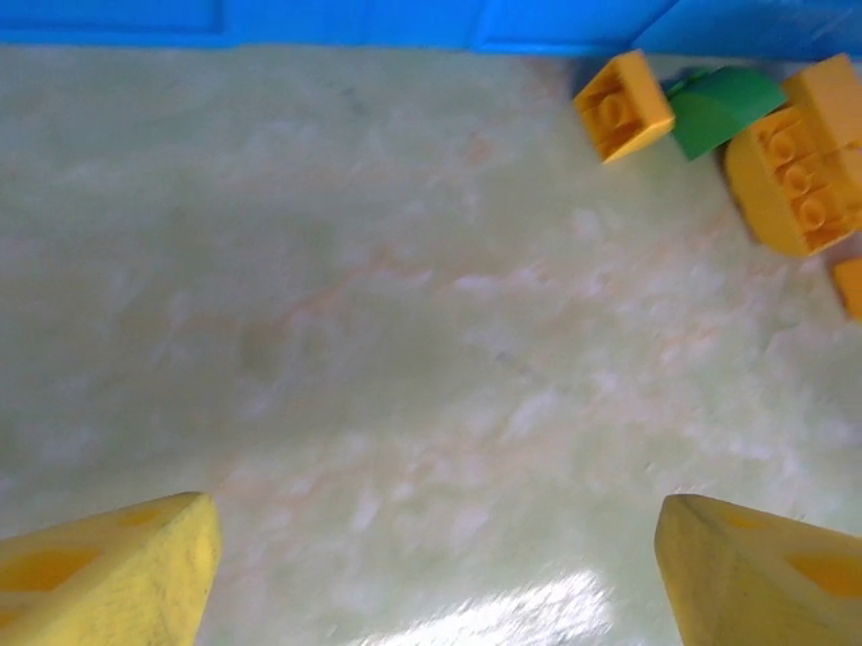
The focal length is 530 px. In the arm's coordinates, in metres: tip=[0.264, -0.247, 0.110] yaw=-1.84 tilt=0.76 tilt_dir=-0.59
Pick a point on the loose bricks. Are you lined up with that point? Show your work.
Loose bricks: pixel (802, 162)
Where the gripper would land, going straight down: (357, 460)
Error right in the picture ≈ 0.190 m
Error up in the picture ≈ 0.132 m
Picture right, in the arm's axes = (cos(yaw), sin(yaw)) = (cos(-1.84), sin(-1.84)) = (-0.266, -0.964)
Picture up, in the arm's axes = (-sin(yaw), cos(yaw)) = (0.964, -0.266)
Move = error right × picture right + error up × picture up = 0.190 × (-0.266, -0.964) + 0.132 × (0.964, -0.266) = (0.077, -0.218) m
Goal = tip + move = (0.264, -0.247) + (0.077, -0.218) = (0.341, -0.465) m
Distance to move = √(0.077² + (-0.218)²) = 0.231 m
Lined up (within 0.02 m)? 0.231 ≥ 0.02, so no
